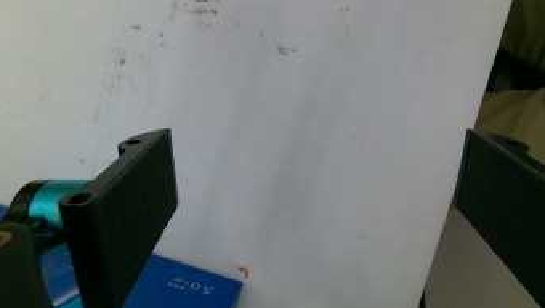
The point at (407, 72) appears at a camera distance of 0.268 metres.
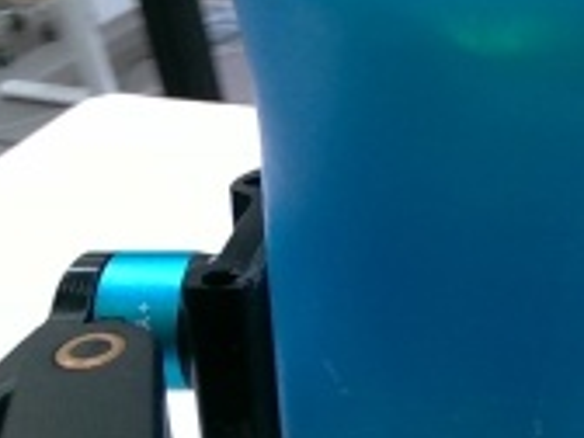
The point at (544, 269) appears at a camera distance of 0.056 metres.
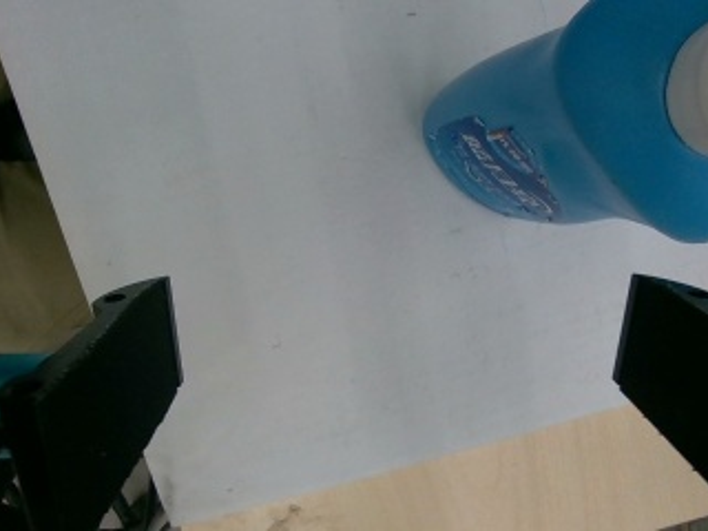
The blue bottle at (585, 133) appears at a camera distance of 0.131 metres.
